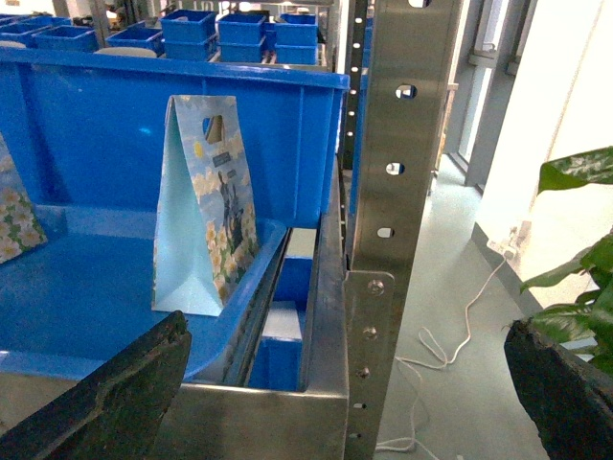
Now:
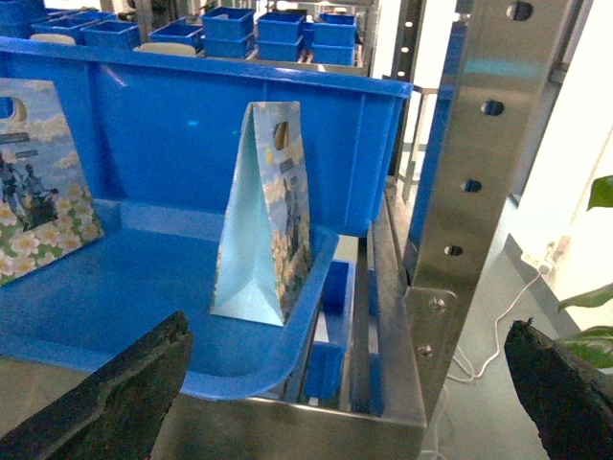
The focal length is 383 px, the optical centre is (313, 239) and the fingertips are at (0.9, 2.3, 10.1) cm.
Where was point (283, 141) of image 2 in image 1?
[220, 136]
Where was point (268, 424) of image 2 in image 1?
[199, 408]
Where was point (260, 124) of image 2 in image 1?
[184, 116]
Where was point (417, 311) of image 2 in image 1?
[358, 295]
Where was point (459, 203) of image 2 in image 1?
[386, 186]
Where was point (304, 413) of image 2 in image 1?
[231, 394]
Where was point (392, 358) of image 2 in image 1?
[322, 338]
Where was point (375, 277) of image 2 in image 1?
[318, 264]
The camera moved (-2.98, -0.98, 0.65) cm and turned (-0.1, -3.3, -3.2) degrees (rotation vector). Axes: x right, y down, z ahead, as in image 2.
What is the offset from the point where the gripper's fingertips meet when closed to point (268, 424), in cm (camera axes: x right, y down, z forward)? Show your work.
Same point in image 1: (199, 408)
Lens distortion: small
Without the rotation = (199, 408) rotated by (0.1, 3.3, 3.2) degrees = (214, 399)
Parallax in x = 214 - 268 = -54 px
Pixels from centre = 214 - 313 = -99 px
Depth = (focal length * move right - pixels from centre * move ahead) / parallax = (383 * (-2.98) - (-99) * 0.65) / (-54) = (-1141.34 - (-64.35)) / (-54) = -1076.99 / (-54) = 19.9 cm
Right of the camera = (x - centre x) * depth / focal length = (268 - 313) * 19.9 / 383 = -2.3 cm
Down from the camera = (y - centre y) * depth / focal length = (424 - 239) * 19.9 / 383 = 9.6 cm
Offset = (right, down, depth) - fingertips = (-2.3, 9.6, 19.9) - (0.9, 2.3, 10.1) = (-3.2, 7.3, 9.8) cm
Between the fingers? no
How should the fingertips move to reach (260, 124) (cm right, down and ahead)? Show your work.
Same point in image 1: (184, 116)
Lens distortion: small
Without the rotation = (184, 116) rotated by (0.1, 3.3, 3.2) degrees = (215, 111)
Parallax in x = 215 - 260 = -45 px
Pixels from centre = 215 - 313 = -98 px
Depth = (focal length * move right - pixels from centre * move ahead) / parallax = (383 * (-2.98) - (-98) * 0.65) / (-45) = (-1141.34 - (-63.7)) / (-45) = -1077.64 / (-45) = 23.9 cm
Right of the camera = (x - centre x) * depth / focal length = (260 - 313) * 23.9 / 383 = -3.3 cm
Down from the camera = (y - centre y) * depth / focal length = (124 - 239) * 23.9 / 383 = -7.2 cm
Offset = (right, down, depth) - fingertips = (-3.3, -7.2, 23.9) - (0.9, 2.3, 10.1) = (-4.2, -9.5, 13.8) cm
Between the fingers? no
